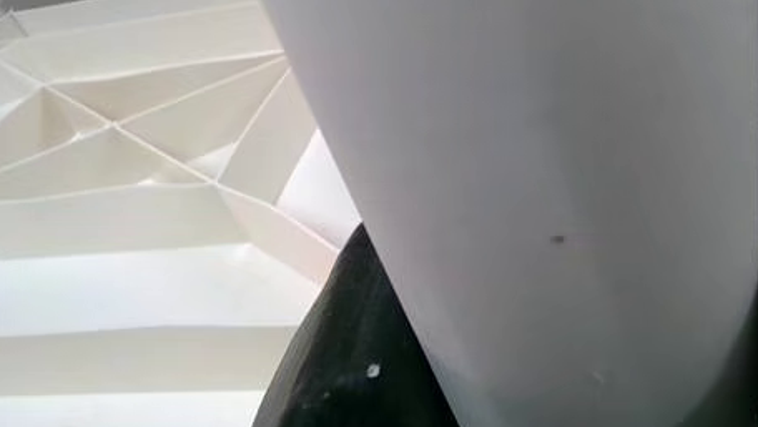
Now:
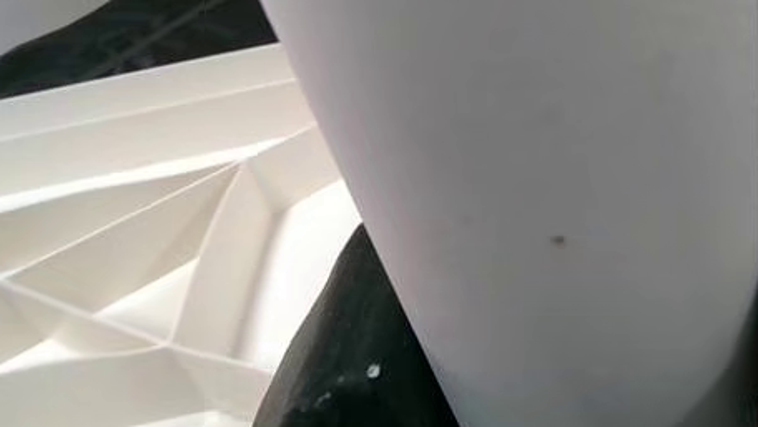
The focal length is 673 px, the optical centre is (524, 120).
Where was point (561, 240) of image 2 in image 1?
moved
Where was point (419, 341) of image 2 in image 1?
on the gripper
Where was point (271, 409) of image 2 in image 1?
on the gripper
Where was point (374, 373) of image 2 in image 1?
on the gripper
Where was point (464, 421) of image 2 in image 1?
on the gripper
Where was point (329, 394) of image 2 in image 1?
on the gripper
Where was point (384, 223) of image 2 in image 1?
on the gripper
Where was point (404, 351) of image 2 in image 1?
on the gripper
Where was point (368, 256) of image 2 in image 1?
on the gripper
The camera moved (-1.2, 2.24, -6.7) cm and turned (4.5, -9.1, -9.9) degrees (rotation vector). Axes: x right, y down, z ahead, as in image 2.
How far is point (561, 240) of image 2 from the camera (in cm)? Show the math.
In image 1: it moved, so can't triangulate
Estimated depth ≈ 5.4 cm
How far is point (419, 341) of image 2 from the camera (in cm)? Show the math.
In image 1: it moves with the camera, so can't triangulate
Estimated depth ≈ 6.5 cm
